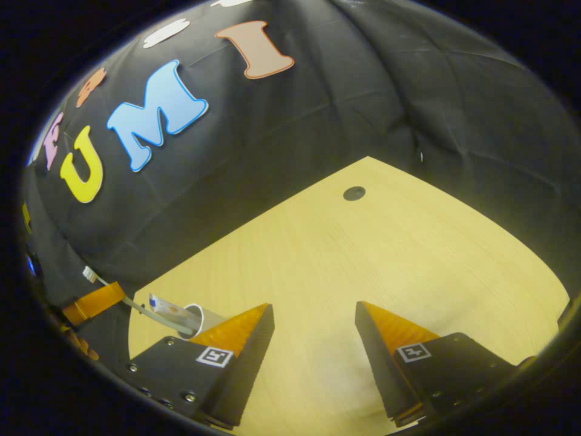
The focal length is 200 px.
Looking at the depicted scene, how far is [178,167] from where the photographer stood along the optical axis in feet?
1.728

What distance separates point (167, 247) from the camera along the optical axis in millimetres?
647

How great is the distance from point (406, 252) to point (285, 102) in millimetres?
553

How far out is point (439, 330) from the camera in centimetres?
15.7

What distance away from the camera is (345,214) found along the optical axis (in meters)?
0.434

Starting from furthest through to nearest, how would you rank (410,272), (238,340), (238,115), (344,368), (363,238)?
(238,115) → (363,238) → (410,272) → (344,368) → (238,340)

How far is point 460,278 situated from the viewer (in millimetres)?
190

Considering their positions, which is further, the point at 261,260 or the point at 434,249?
the point at 261,260

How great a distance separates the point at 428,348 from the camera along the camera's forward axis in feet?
0.177

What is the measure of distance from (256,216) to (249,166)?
7.46 inches

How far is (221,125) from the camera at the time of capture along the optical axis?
49.2 centimetres

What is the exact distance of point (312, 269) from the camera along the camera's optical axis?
35.6 cm

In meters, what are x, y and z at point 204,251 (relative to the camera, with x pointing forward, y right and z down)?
(0.637, -0.311, 0.132)

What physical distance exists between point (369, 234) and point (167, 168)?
61.9 cm

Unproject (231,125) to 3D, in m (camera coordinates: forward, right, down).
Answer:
(0.499, -0.182, -0.309)

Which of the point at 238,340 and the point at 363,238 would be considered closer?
the point at 238,340

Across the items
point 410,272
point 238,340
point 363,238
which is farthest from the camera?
point 363,238

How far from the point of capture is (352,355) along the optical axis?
194 millimetres

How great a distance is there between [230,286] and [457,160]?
0.798m

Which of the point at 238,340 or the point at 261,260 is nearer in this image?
the point at 238,340

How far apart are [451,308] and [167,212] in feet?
2.607

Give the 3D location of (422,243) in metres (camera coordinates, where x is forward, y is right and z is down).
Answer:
(0.274, 0.225, 0.048)

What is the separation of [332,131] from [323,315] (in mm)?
578
